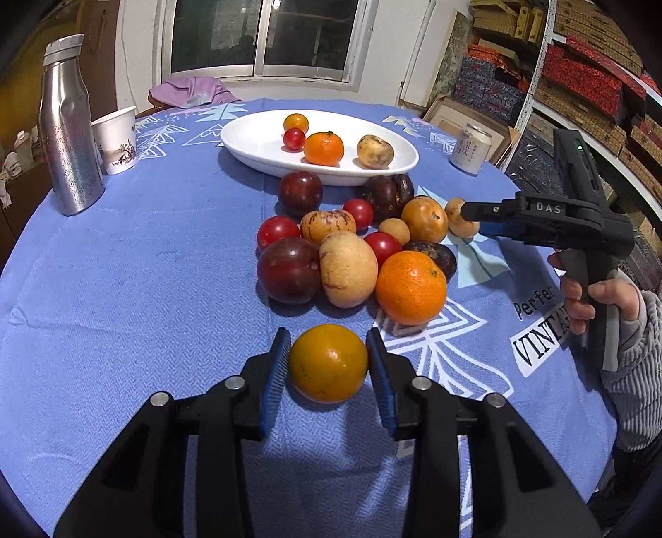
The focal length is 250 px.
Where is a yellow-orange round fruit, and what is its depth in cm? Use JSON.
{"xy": [328, 363], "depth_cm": 9.9}
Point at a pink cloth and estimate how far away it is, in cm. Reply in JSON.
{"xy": [190, 91], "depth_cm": 75.5}
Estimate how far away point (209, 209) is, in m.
0.209
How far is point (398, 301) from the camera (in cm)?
13.9
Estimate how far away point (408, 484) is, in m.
0.091
